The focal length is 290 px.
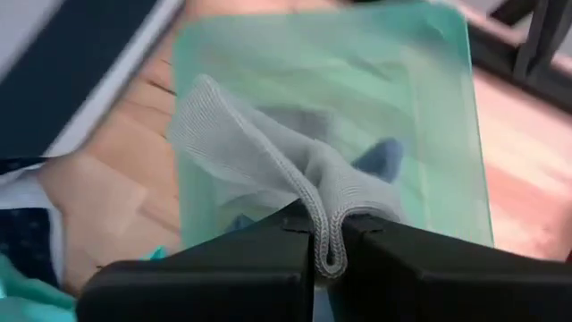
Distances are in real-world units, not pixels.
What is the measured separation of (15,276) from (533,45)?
446mm

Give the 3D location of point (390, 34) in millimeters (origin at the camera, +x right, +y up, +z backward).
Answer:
(91, 113, -253)

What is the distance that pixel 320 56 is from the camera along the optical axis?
25.3 centimetres

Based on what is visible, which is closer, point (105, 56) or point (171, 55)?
point (105, 56)

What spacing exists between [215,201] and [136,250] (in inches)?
2.98

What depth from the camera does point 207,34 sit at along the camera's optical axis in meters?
0.255

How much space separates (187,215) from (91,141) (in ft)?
0.343

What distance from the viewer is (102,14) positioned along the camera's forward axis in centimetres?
17.9

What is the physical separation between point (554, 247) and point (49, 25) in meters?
0.381

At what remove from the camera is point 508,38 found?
0.250 metres

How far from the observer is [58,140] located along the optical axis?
21.2 centimetres

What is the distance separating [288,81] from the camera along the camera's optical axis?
0.251 meters

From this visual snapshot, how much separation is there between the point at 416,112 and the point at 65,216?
1.010ft

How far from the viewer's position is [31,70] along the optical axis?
0.524 ft

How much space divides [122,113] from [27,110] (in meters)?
0.077

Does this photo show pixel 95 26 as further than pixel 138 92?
No

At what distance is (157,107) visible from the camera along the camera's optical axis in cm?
24.8

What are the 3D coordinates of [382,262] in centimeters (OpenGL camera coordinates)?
(1.8, -1.9, -5.4)

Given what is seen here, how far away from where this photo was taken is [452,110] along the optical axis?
0.806 ft

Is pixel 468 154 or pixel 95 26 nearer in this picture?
pixel 95 26

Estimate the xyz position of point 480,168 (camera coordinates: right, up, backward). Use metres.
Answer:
(0.162, -0.004, -0.240)
